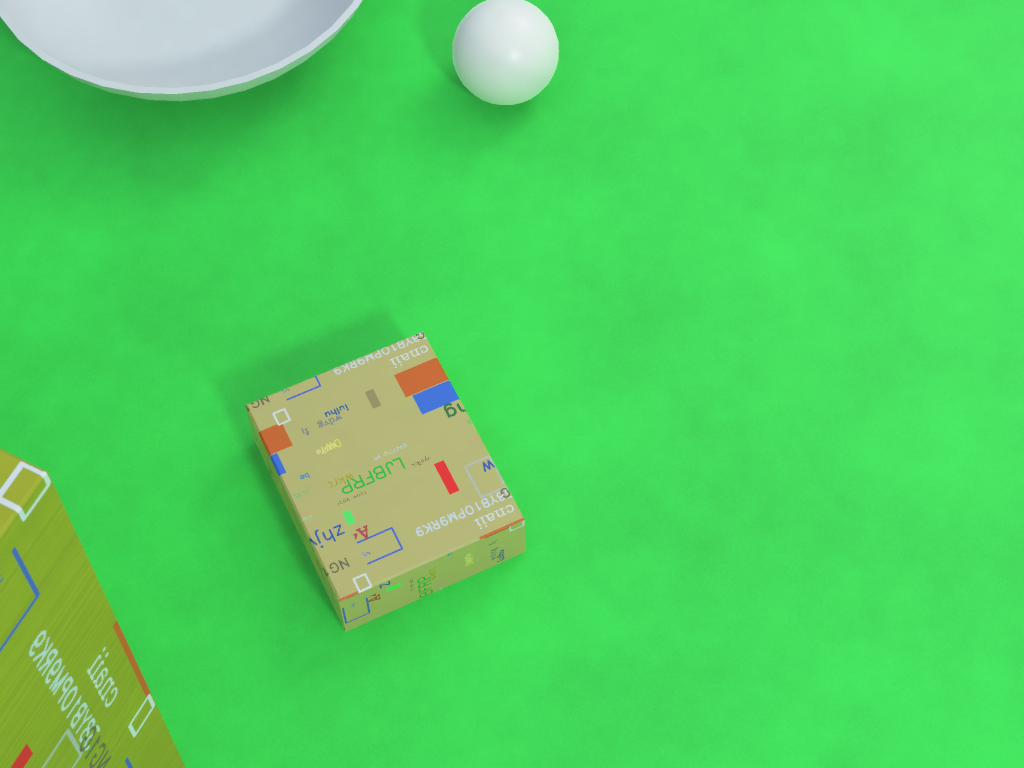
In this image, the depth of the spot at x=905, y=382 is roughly 0.755 meters.
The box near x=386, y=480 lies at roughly 0.707 meters from the camera.
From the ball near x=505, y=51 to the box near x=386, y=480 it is 0.187 meters.
